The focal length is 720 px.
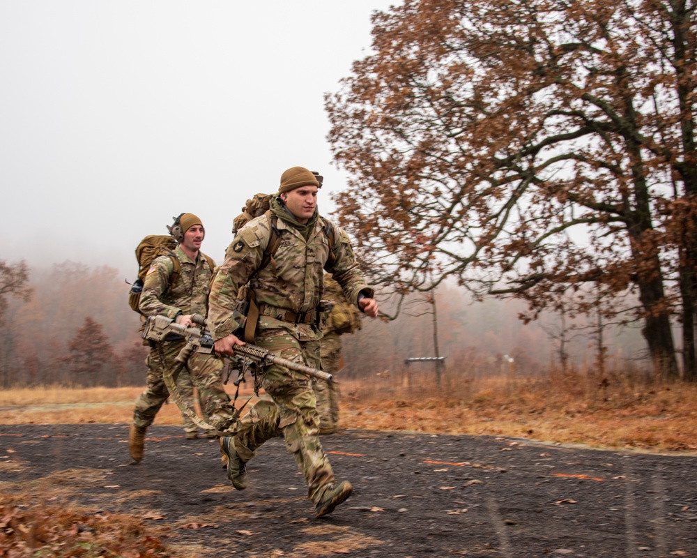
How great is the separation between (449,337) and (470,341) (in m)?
12.6

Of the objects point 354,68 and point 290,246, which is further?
point 354,68

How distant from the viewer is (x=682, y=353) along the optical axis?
12766mm

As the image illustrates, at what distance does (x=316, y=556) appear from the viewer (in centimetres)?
362

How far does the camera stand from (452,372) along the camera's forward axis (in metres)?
14.1

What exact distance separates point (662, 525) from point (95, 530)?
10.3 ft

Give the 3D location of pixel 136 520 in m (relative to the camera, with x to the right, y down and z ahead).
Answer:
(-1.26, 1.43, 4.29)

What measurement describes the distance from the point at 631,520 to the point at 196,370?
4215 millimetres

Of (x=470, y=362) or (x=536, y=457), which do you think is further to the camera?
(x=470, y=362)

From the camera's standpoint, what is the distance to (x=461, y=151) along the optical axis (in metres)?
12.2

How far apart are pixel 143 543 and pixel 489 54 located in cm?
1060

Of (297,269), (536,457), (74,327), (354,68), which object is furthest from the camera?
(74,327)

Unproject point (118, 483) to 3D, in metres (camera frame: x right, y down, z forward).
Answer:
(-1.89, 1.68, 5.95)

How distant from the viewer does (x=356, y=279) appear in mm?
5145

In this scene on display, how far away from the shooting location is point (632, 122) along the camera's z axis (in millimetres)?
11773

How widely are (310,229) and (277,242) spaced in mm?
268

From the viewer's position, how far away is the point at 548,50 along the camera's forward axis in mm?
11953

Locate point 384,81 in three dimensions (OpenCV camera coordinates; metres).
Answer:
(0.62, -3.43, 12.56)

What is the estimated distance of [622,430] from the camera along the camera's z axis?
8227 millimetres

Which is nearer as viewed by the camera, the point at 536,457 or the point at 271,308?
the point at 271,308

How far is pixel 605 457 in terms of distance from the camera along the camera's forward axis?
259 inches

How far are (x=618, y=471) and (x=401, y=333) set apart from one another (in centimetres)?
3905

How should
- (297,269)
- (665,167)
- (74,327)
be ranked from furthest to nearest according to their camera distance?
(74,327), (665,167), (297,269)
